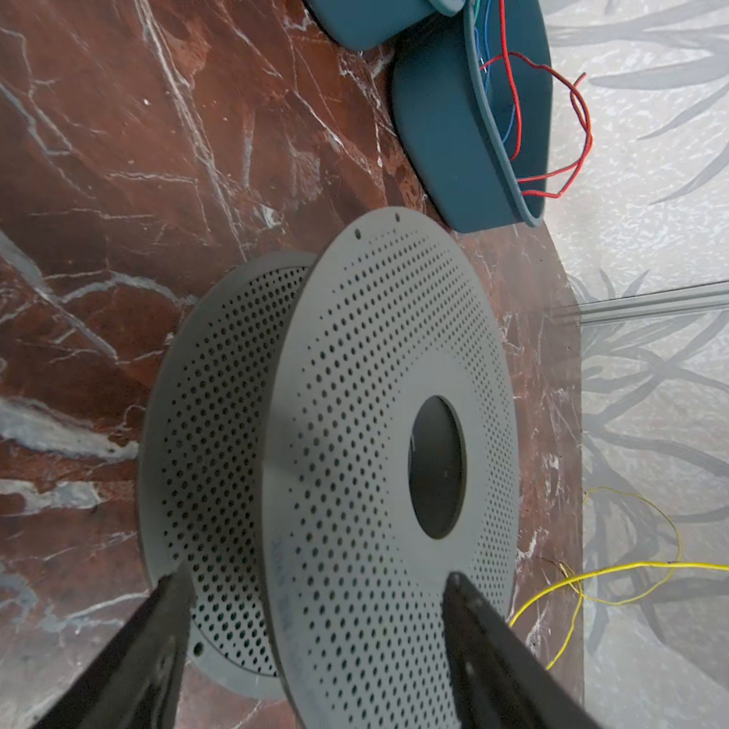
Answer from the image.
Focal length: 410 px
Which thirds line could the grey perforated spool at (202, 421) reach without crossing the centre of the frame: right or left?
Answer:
left
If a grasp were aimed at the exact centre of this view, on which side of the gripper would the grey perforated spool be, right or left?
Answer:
left
